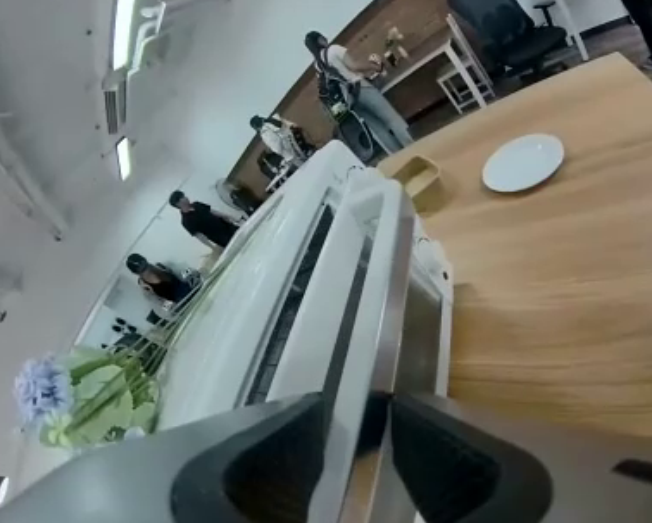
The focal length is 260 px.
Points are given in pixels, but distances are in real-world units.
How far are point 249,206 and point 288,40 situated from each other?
375.4 centimetres

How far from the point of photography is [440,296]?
305 mm

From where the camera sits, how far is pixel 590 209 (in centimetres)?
24.3

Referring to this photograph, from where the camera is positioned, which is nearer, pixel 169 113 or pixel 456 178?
pixel 456 178

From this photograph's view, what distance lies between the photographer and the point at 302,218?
199 millimetres

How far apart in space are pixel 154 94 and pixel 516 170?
5.281 m

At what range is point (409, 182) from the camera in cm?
64.8

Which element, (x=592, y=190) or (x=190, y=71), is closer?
(x=592, y=190)

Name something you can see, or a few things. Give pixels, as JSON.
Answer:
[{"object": "door handle", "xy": [380, 321]}]

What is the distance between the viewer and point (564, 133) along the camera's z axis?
33.2cm

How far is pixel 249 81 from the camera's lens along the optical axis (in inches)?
134.24

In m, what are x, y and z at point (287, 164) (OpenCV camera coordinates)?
(-0.568, -1.378, 3.591)

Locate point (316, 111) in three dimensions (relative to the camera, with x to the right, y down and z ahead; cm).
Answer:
(-17.2, -219.3, 350.0)

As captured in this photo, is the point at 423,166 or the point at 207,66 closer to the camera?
the point at 423,166

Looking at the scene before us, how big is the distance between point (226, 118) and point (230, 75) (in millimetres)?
865

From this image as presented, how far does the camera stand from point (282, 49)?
284.1cm

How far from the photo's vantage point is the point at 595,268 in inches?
8.24

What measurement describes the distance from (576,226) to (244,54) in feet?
14.006
